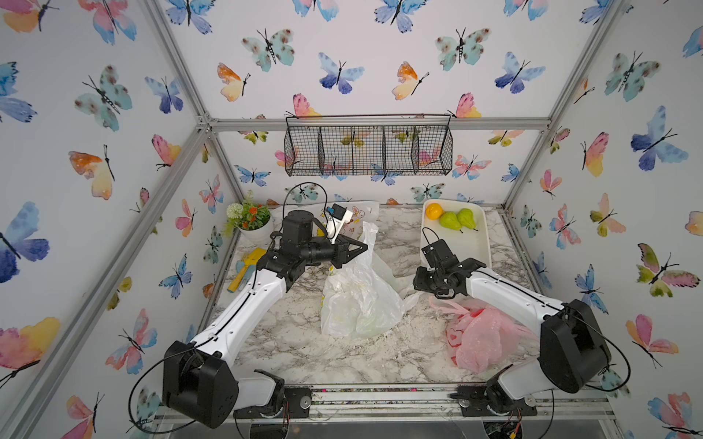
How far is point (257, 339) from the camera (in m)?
0.87
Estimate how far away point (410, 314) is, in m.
0.92
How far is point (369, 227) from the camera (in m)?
0.77
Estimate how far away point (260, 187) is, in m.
1.19
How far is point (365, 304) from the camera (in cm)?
80.4
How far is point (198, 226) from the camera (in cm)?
94.2
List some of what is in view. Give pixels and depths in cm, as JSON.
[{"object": "black wire basket", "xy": [401, 144], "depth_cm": 99.9}, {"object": "potted flower plant", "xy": [251, 218], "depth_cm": 98.5}]
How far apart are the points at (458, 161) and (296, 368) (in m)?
0.94
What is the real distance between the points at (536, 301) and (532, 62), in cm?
74.6
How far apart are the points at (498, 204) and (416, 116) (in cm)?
60.7
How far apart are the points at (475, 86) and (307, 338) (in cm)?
96.6
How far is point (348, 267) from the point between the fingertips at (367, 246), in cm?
8.2
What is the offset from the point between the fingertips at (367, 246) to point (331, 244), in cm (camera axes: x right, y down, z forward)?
-8.7, -0.8, -6.4
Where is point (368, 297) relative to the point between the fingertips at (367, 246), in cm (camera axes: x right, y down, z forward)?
0.4, 15.3, 7.7
